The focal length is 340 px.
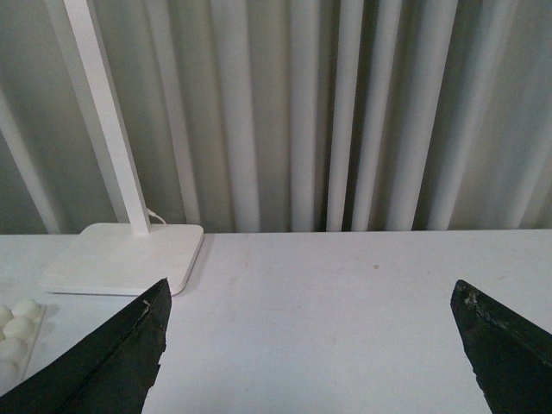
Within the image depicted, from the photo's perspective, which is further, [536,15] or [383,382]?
[536,15]

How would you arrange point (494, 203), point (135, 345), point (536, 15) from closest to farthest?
point (135, 345)
point (536, 15)
point (494, 203)

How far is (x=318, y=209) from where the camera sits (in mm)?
630

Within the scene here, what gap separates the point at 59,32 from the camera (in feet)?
1.587

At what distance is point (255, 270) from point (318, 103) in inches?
10.84

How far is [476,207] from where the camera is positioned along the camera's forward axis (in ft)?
2.092

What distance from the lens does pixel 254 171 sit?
0.580 metres

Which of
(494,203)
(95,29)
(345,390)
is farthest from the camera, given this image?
(494,203)

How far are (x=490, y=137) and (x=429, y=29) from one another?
0.221m

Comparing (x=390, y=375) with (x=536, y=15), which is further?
(x=536, y=15)

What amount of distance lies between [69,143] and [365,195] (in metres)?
0.516

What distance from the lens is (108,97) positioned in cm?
44.0

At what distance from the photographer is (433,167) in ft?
1.901

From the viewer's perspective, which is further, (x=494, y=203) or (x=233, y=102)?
(x=494, y=203)

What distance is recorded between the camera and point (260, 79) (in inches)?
20.68

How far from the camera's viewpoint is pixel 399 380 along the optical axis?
1.154ft

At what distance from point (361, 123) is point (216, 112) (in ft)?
0.768

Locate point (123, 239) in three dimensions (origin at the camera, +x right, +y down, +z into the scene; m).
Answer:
(-0.250, 0.046, 0.561)

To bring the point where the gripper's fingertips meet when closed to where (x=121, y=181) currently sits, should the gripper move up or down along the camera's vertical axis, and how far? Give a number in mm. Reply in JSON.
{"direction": "up", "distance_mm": 66}

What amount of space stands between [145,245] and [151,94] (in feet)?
0.793

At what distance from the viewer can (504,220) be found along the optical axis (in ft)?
2.049

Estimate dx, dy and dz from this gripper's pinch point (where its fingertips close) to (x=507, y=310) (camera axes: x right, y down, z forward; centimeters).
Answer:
(4.9, 0.2, -1.7)

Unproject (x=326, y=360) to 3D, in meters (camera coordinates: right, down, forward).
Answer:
(0.055, 0.163, 0.376)

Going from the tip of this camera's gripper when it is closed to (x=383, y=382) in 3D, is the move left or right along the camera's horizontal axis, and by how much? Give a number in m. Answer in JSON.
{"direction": "right", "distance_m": 0.102}

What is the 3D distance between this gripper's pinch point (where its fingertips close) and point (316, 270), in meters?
0.423

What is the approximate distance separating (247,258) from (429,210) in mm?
336

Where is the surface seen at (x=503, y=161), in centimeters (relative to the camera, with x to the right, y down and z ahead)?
(39.1, -8.5, 58.6)
